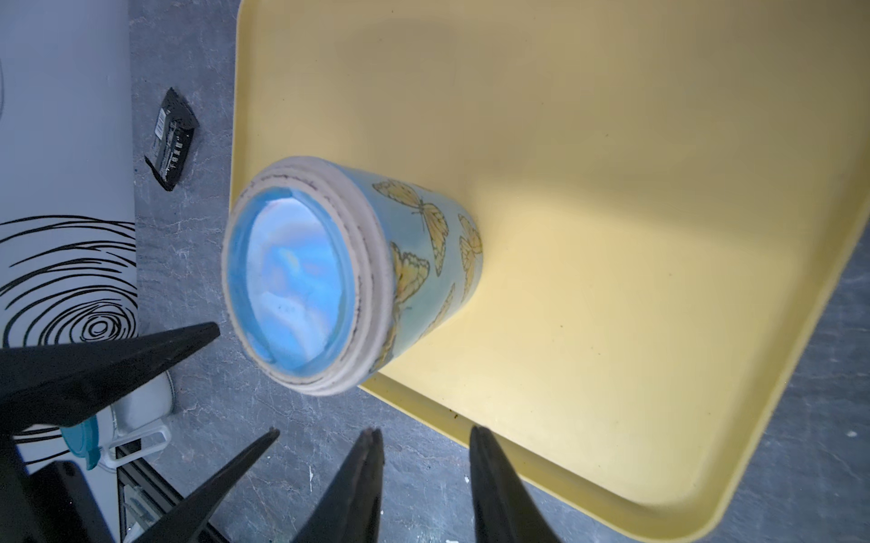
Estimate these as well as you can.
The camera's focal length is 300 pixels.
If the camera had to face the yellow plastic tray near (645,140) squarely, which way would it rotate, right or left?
Right.

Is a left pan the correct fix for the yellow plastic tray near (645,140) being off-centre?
No.

